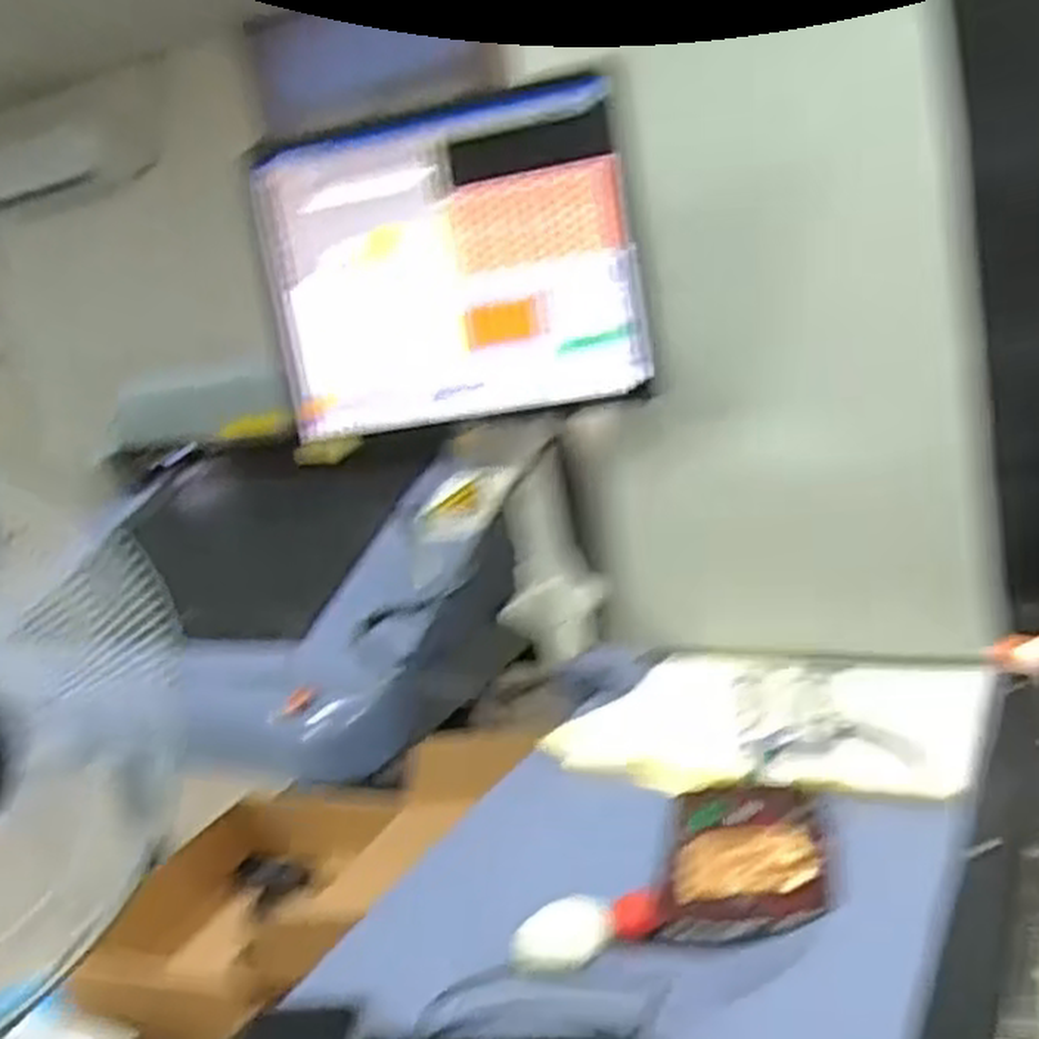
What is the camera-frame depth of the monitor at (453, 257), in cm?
100.2
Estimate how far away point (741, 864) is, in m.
0.705
